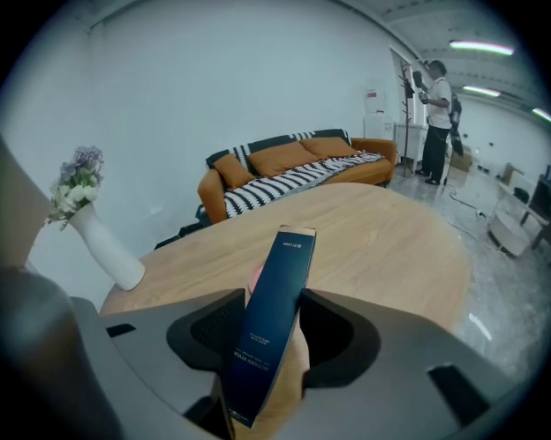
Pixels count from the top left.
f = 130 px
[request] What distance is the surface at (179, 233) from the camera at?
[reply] About 123.7 cm.
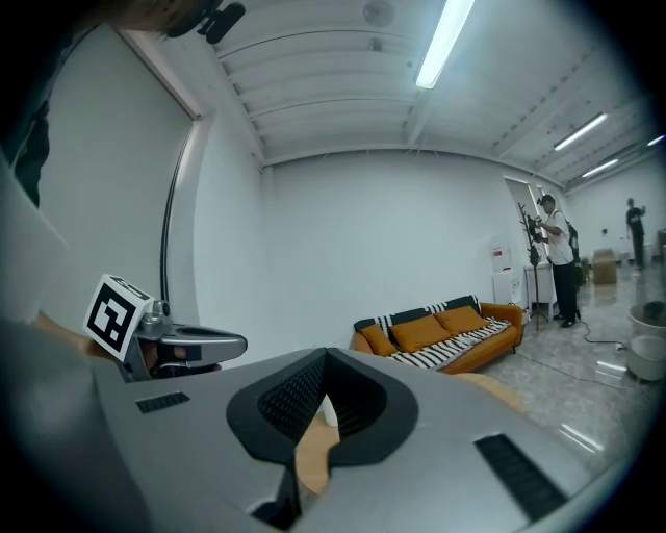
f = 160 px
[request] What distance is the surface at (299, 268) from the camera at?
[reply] About 167.8 cm.
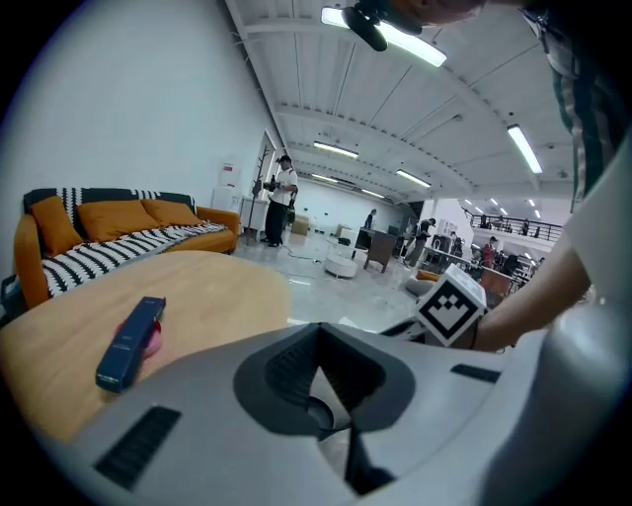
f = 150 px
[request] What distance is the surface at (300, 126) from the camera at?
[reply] About 298.3 cm.
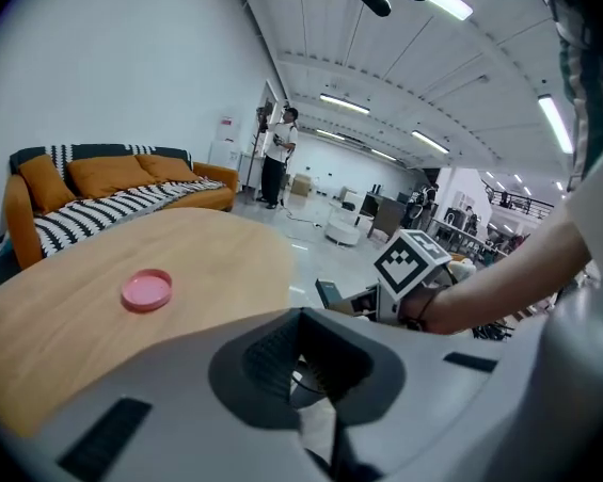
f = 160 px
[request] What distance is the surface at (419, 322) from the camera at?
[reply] About 16.6 cm.
